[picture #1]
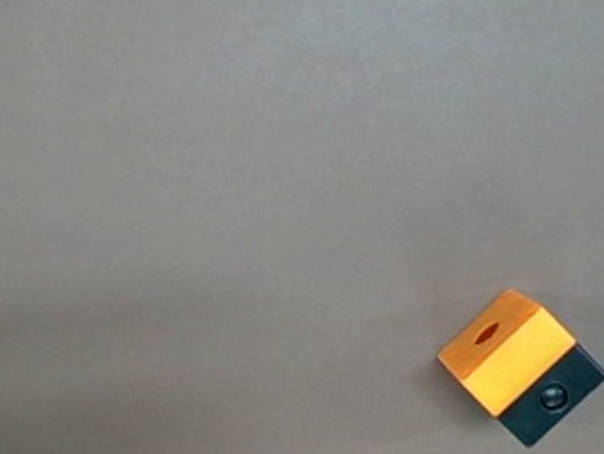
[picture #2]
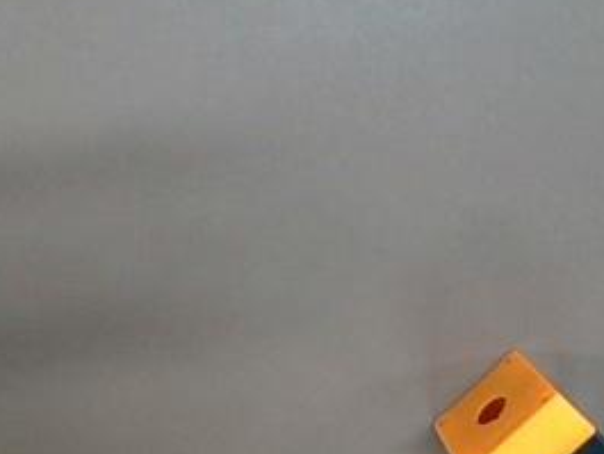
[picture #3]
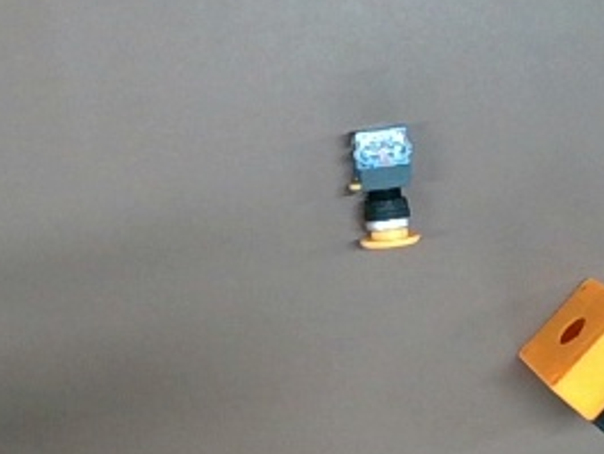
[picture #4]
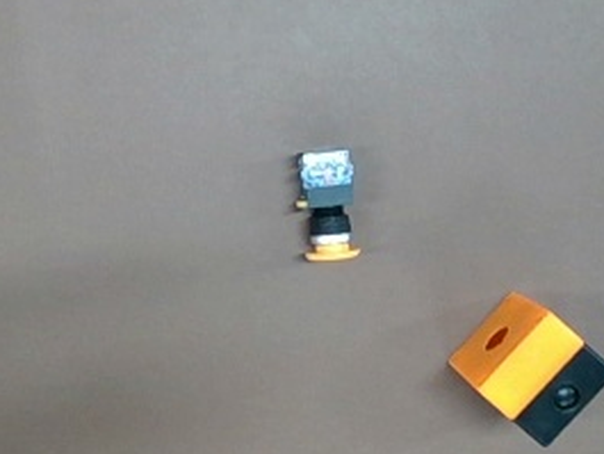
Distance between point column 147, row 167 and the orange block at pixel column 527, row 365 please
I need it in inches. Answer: The vector from point column 147, row 167 to the orange block at pixel column 527, row 365 has a length of 11.6 inches.
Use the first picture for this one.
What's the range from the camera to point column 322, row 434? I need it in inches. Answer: The photo places point column 322, row 434 at a depth of 25.7 inches.
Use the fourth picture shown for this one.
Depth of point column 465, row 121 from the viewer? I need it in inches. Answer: Relative to the camera, point column 465, row 121 sits at a depth of 25.6 inches.
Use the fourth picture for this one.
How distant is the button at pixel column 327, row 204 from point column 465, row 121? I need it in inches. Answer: From point column 465, row 121 to the button at pixel column 327, row 204 it is 4.7 inches.
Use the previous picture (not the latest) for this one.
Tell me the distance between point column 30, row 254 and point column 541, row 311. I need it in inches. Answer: distance from point column 30, row 254 to point column 541, row 311 is roughly 13.9 inches
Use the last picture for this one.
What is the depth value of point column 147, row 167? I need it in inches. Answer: Point column 147, row 167 is at a depth of 24.8 inches.
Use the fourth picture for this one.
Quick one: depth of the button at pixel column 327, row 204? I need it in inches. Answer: The camera sees the button at pixel column 327, row 204 at a depth of 24.7 inches.
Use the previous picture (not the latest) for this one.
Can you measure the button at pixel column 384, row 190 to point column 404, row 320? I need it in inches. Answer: A string stretched from the button at pixel column 384, row 190 to point column 404, row 320 would measure 3.7 inches.
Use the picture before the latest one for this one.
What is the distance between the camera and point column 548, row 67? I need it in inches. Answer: Point column 548, row 67 lies at roughly 23.3 inches from the camera.
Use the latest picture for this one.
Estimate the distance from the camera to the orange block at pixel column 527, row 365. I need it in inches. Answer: The range from the camera to the orange block at pixel column 527, row 365 is 23.7 inches.
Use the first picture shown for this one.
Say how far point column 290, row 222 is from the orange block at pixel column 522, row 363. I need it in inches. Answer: The distance of point column 290, row 222 from the orange block at pixel column 522, row 363 is about 7.2 inches.
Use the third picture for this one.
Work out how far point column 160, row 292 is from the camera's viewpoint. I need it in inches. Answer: The depth of point column 160, row 292 is 23.7 inches.
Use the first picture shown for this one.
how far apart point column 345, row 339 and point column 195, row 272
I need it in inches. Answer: Measured point to point, point column 345, row 339 and point column 195, row 272 are 4.7 inches apart.
